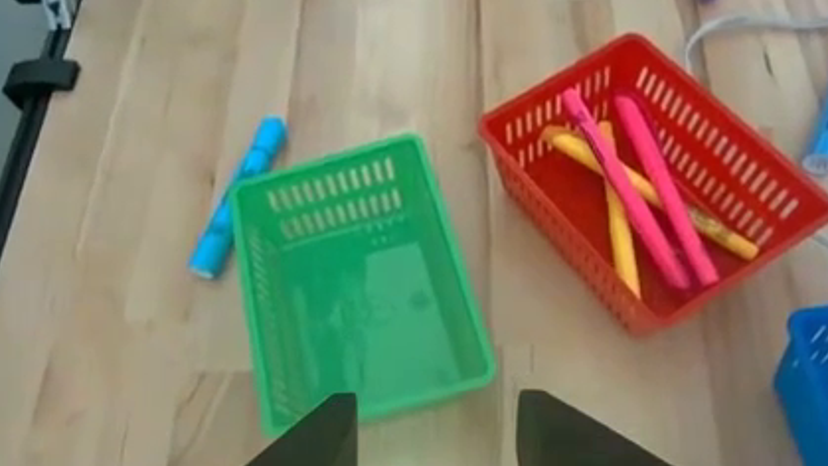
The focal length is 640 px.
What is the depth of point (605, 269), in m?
0.319
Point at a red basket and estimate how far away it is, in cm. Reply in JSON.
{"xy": [736, 176], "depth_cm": 34.8}
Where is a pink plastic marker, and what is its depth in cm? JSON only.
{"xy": [649, 232], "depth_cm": 34.8}
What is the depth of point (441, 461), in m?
0.341
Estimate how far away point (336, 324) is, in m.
0.382
